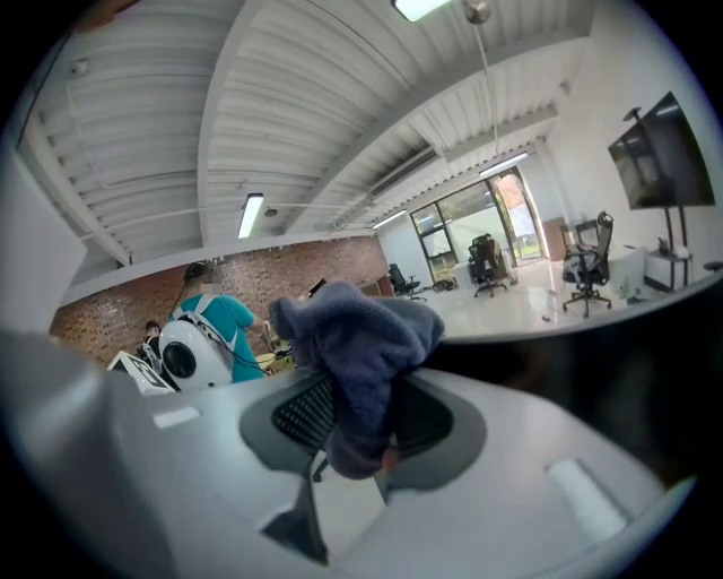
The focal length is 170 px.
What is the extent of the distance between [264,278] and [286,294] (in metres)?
0.56

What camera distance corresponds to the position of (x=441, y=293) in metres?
4.39

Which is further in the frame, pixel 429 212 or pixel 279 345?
pixel 429 212

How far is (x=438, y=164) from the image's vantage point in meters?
2.41

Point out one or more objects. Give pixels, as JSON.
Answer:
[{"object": "cloth", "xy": [359, 338]}, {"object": "dark monitor", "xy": [586, 372]}]

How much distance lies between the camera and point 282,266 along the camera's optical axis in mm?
3553

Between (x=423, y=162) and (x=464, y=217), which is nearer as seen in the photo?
(x=423, y=162)

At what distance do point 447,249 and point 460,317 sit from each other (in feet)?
9.81

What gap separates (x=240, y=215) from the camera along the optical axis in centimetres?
246.0

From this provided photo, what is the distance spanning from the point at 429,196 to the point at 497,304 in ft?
11.68

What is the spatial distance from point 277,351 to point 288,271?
170.1 centimetres

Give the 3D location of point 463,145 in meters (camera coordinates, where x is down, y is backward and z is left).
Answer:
(-2.607, -2.407, -1.872)

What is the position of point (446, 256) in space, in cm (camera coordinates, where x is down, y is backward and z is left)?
(-87.2, -502.8, -260.0)

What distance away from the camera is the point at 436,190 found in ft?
14.13

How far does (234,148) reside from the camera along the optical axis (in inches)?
49.03

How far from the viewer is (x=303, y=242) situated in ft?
13.13

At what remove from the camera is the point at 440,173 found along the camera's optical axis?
3.59m
